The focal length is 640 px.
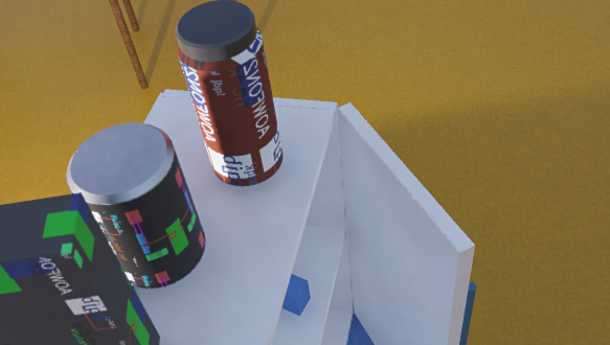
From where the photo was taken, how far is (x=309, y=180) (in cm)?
53.6

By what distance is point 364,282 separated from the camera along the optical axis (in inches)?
29.93

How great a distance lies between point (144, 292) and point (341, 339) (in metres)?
0.42

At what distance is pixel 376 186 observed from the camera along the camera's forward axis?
22.98 inches

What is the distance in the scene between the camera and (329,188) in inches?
26.73

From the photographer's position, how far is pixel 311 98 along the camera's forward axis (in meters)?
2.16

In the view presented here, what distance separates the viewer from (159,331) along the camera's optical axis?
0.46m

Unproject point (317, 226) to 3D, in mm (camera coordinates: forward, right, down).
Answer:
(736, 14, 62)

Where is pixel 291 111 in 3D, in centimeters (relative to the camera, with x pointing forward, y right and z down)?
(59.5, -1.3, -5.7)

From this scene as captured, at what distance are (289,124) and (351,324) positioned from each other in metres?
0.38

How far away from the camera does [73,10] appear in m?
2.69

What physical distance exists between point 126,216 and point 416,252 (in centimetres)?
26.2

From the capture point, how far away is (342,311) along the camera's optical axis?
87.0cm

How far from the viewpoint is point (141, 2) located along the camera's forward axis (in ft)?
8.79

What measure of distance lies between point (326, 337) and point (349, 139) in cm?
35.2

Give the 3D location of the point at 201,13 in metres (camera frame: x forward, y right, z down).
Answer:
(0.453, -0.075, -0.115)
